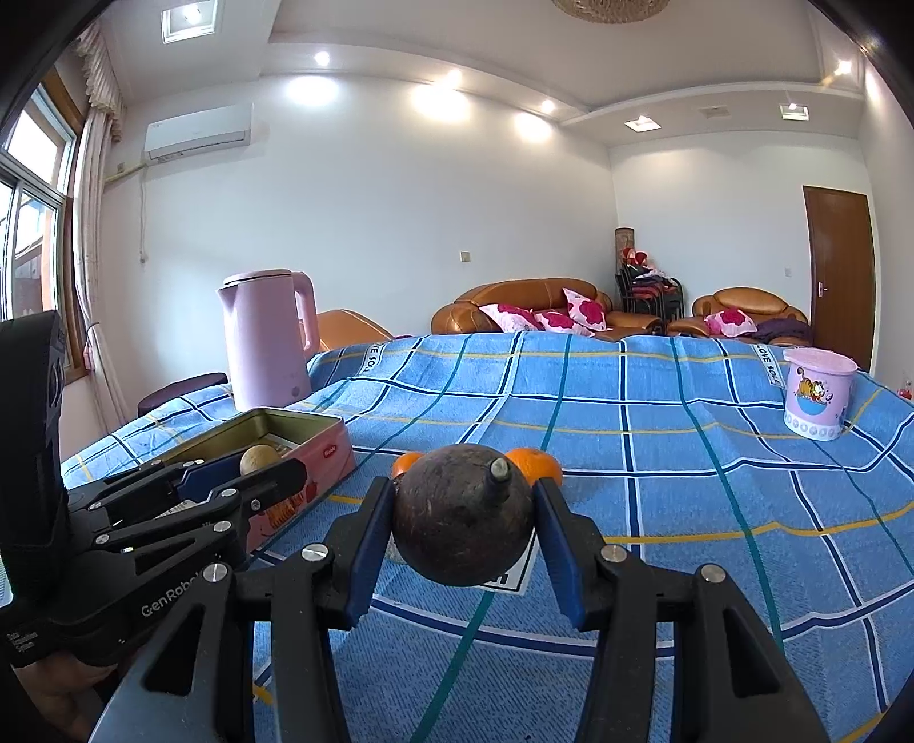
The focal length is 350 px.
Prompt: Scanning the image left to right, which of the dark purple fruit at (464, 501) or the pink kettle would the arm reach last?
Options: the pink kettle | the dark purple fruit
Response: the dark purple fruit

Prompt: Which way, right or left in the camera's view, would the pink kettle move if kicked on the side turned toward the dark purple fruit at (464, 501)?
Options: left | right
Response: left

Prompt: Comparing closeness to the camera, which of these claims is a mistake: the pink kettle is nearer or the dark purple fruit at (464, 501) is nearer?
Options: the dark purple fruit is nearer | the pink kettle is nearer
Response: the pink kettle is nearer

